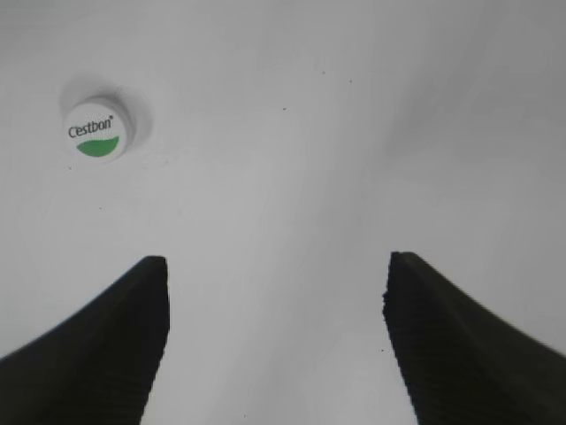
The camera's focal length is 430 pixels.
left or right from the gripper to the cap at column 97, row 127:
left
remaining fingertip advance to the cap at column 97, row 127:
10.8 centimetres
